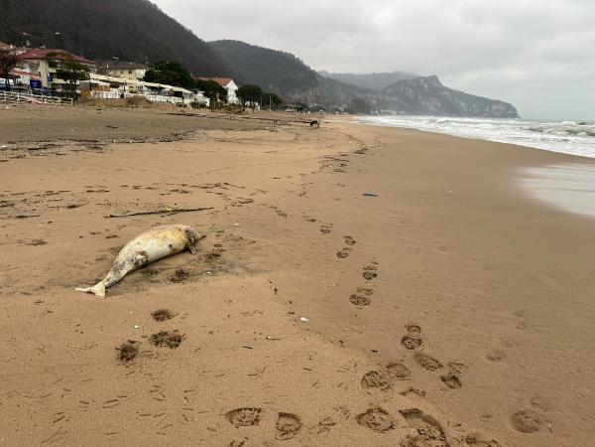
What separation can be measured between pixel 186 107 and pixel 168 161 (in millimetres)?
48522

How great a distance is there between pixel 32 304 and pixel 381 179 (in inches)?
339

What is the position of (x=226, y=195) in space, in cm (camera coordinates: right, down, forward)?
(-141, -56, 746)

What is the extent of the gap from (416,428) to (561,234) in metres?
5.26

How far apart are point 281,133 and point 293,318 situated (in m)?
22.1

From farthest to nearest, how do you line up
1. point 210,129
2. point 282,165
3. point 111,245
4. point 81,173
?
point 210,129 → point 282,165 → point 81,173 → point 111,245

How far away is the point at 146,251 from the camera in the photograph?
4.17 m

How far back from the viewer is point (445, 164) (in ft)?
45.9

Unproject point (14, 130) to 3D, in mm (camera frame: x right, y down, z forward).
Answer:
(-10679, -3497, 14133)

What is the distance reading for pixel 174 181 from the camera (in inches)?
327

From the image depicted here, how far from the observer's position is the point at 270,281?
159 inches

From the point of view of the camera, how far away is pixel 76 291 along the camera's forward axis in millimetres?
3547

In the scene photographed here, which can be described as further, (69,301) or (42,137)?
(42,137)

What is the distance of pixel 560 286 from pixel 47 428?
16.2ft

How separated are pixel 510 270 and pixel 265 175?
640 cm

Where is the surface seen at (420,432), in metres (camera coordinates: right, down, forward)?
(0.77, 1.31, 2.35)

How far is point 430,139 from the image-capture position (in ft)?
83.7

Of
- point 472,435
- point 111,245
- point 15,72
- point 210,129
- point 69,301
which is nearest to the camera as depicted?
point 472,435

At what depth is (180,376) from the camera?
2621 millimetres

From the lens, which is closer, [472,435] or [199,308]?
[472,435]

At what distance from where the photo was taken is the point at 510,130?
130ft

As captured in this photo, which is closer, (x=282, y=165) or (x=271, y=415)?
(x=271, y=415)

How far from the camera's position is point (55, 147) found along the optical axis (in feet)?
37.1
